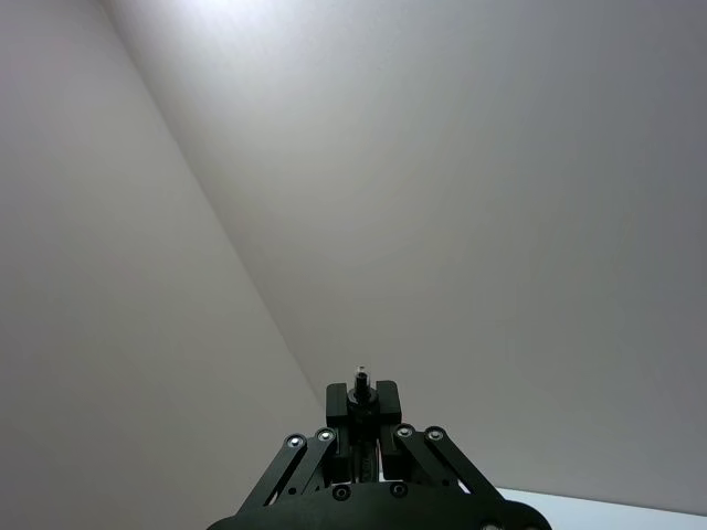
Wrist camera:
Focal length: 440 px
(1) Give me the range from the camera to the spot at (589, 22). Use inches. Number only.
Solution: 13.8
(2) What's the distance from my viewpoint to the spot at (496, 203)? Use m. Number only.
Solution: 0.475
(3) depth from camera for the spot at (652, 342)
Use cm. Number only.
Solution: 41.8
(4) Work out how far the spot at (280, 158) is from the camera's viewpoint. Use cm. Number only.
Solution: 69.1
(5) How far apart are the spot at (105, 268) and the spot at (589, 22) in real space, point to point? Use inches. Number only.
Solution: 28.8
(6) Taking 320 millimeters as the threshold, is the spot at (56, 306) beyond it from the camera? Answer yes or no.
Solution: yes
